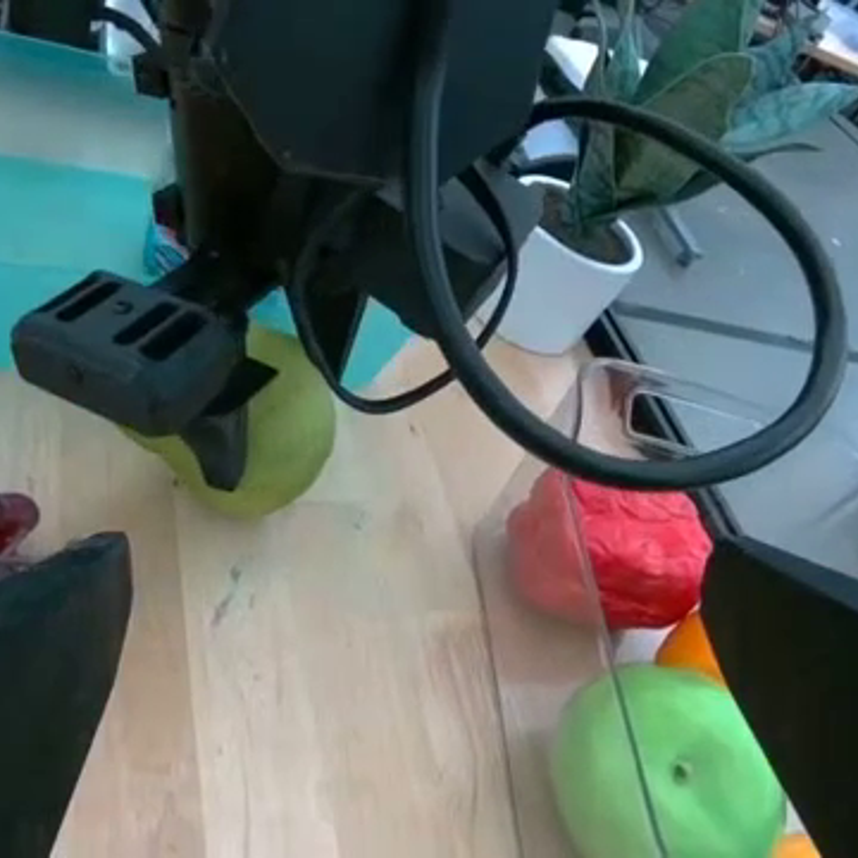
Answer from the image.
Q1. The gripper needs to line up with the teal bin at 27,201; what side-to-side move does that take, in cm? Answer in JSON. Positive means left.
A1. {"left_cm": 17.9}

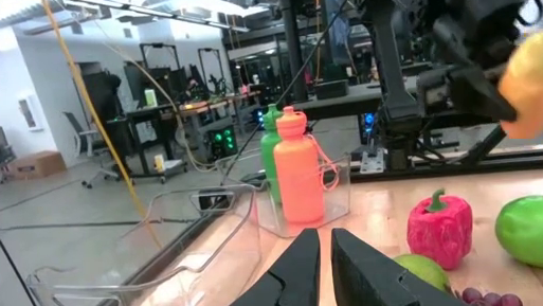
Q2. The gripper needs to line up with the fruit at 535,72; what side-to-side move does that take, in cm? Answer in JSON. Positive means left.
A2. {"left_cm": -22.1}

